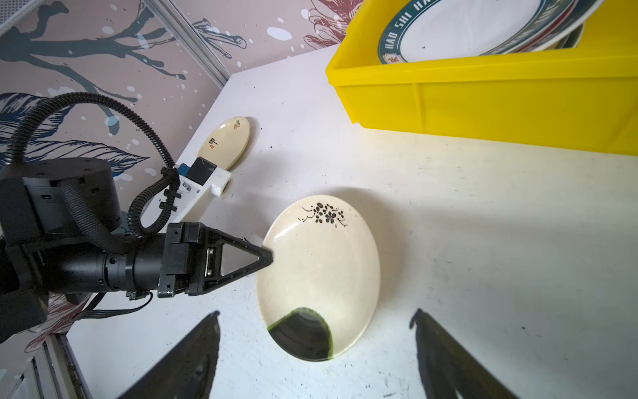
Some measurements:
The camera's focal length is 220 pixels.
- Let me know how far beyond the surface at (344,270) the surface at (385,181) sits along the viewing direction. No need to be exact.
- ~45 mm.
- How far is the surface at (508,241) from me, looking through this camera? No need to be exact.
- ~196 mm.
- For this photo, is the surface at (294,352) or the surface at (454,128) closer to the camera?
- The surface at (294,352).
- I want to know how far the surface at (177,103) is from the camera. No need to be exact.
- ~636 mm.
